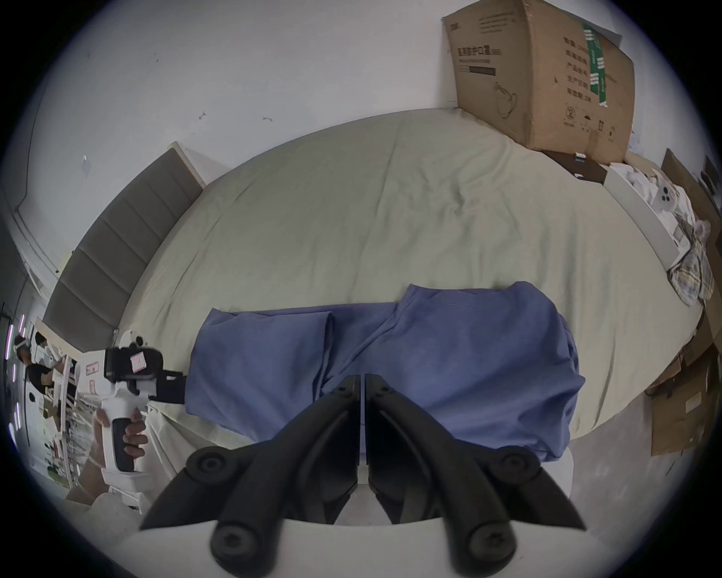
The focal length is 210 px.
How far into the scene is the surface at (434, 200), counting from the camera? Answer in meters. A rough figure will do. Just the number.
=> 0.32
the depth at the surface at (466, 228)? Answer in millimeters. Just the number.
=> 268
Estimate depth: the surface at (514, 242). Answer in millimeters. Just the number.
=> 236
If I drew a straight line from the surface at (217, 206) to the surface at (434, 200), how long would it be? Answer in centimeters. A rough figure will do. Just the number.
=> 72
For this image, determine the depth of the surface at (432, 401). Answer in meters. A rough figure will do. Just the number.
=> 0.16
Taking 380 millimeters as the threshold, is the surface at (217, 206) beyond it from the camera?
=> yes
